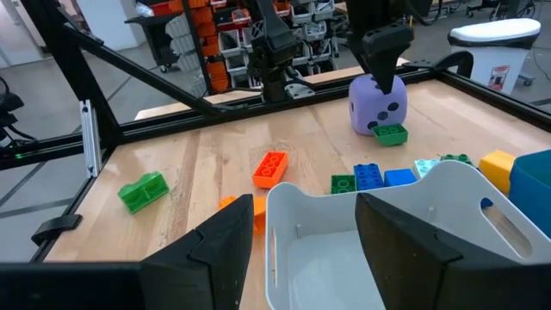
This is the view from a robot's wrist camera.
(1) From the camera's perspective, if the gripper moves sideways to knock the blue brick at (366, 171) aside, is the gripper side closest to the blue brick at (366, 171) its right or left?
Solution: Right
(2) Seen by the camera, which item is not farther right, the purple die at (377, 108) or the green brick at (139, 194)?
Solution: The green brick
(3) If you removed whichever of the purple die at (377, 108) or the green brick at (139, 194) is further left in the image, which would remain?
Solution: The purple die
(4) In the camera image, does the blue brick at (366, 171) fail to be on the gripper's left?
Solution: Yes
